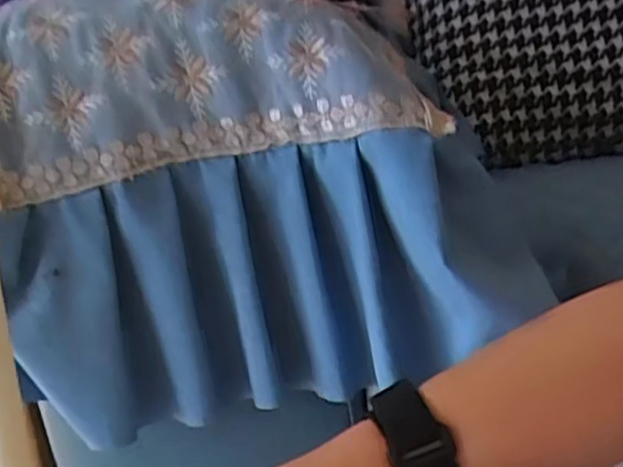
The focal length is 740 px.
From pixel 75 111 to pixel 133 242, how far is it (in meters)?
0.086

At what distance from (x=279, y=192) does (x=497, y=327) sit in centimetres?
15.3

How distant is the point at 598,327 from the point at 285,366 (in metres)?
0.200

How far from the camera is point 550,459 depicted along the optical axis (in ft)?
1.008

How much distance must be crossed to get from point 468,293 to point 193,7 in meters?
0.238

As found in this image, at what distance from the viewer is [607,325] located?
1.041ft

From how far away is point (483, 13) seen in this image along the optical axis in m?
0.777

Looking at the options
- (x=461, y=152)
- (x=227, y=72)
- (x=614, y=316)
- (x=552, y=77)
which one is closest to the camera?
(x=614, y=316)

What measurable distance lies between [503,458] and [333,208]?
185 mm

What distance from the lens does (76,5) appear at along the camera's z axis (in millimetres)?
478

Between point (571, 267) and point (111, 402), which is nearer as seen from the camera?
point (571, 267)

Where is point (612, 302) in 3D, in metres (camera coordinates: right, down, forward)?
(0.136, 0.031, 0.326)

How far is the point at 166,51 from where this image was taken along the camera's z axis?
0.452 metres

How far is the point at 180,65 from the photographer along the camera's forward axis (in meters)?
0.449

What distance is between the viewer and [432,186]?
379mm

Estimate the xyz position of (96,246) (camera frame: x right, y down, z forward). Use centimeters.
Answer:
(-13.1, 0.8, 46.0)

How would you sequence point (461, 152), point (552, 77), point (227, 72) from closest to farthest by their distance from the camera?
point (461, 152) < point (227, 72) < point (552, 77)

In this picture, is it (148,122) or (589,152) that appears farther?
(589,152)

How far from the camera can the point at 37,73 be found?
0.460m

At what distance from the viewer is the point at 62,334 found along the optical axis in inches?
17.84

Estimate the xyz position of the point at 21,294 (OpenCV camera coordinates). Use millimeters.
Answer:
(-176, 37, 460)

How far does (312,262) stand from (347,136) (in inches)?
3.31
